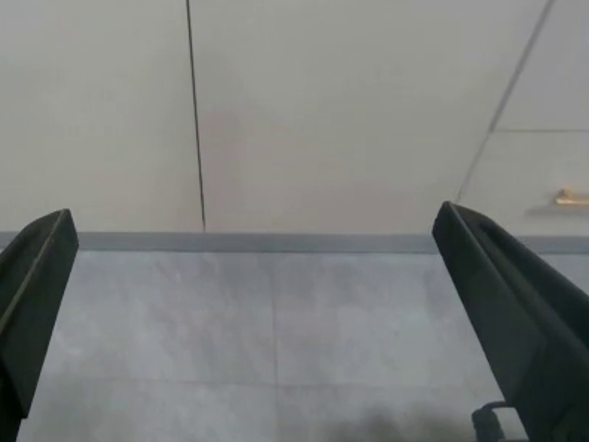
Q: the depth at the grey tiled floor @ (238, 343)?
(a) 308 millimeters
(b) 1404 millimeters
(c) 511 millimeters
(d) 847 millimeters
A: d
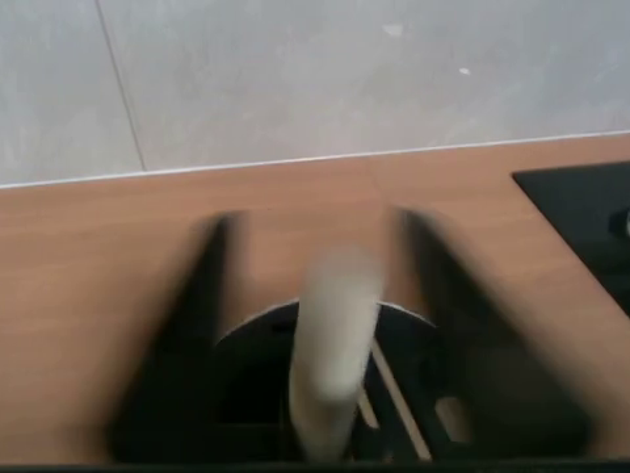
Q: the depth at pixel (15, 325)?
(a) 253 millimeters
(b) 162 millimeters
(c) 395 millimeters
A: c
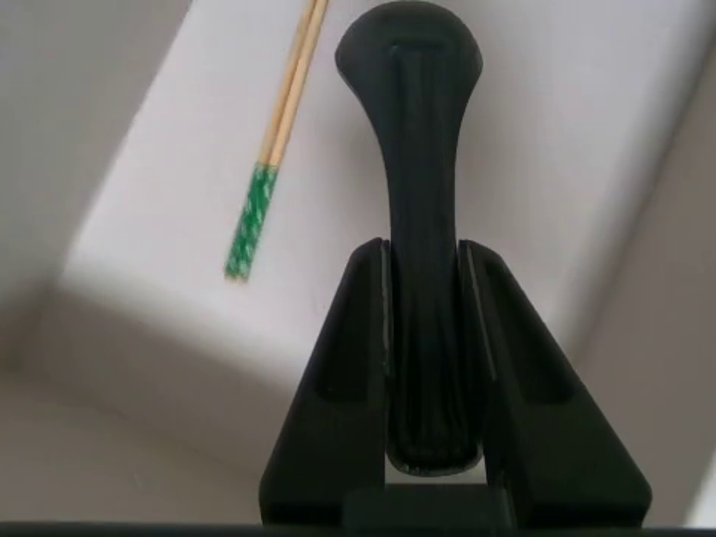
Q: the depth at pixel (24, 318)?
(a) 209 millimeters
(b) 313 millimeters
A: b
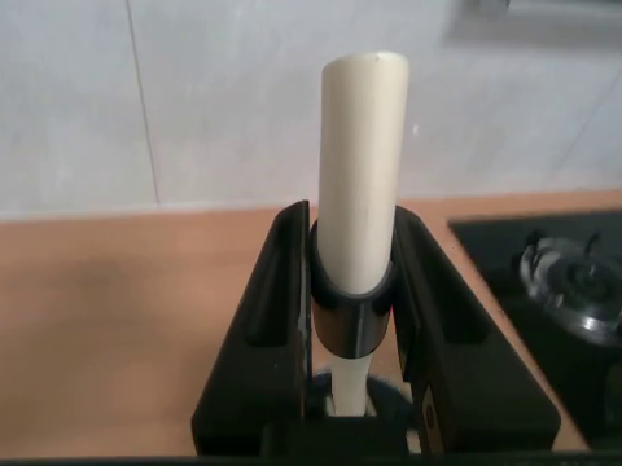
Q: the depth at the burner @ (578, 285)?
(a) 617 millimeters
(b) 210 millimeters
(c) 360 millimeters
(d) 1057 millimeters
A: a
